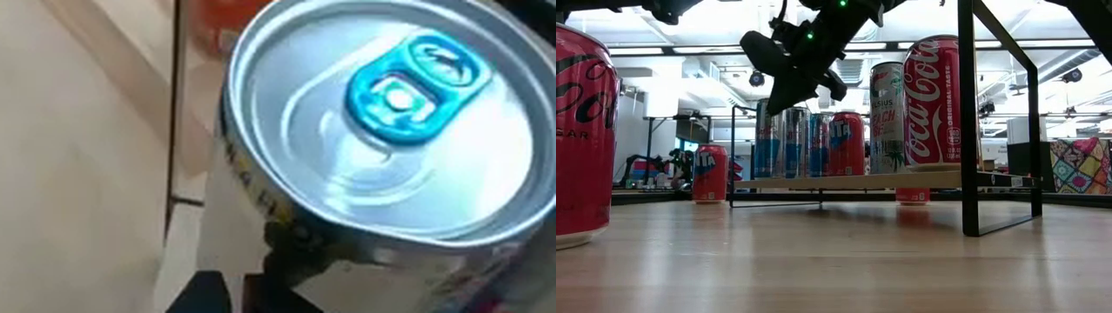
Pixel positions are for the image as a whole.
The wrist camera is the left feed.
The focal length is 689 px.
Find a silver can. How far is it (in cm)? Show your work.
Position in the image: (400, 134)
Opposite edges: (220, 102), (543, 216)
Size in the image = √((543 − 220)² + (216 − 102)²) = 343 px
Actual size ≈ 4.9 cm
Distance = focal length × actual size ÷ size in the image = 689 × 4.9 ÷ 343 = 9.8 cm
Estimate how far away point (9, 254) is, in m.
0.284
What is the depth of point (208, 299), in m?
0.092
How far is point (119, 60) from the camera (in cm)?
34.2
